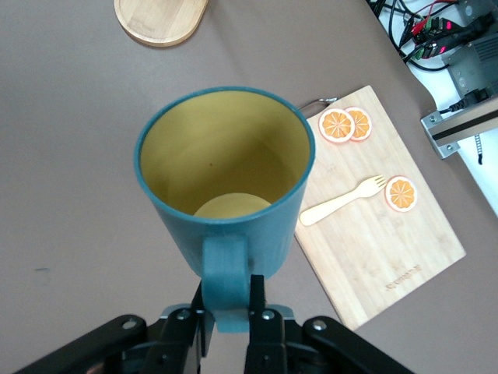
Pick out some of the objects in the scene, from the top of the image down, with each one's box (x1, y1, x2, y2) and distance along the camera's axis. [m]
1. wooden cutting board: [114, 0, 208, 47]; 0.484 m
2. wooden cutting board: [296, 86, 465, 330]; 0.482 m
3. orange slice: [345, 107, 372, 141]; 0.502 m
4. orange slice: [318, 108, 355, 143]; 0.492 m
5. wooden fork: [300, 175, 387, 226]; 0.490 m
6. orange slice: [385, 176, 417, 212]; 0.498 m

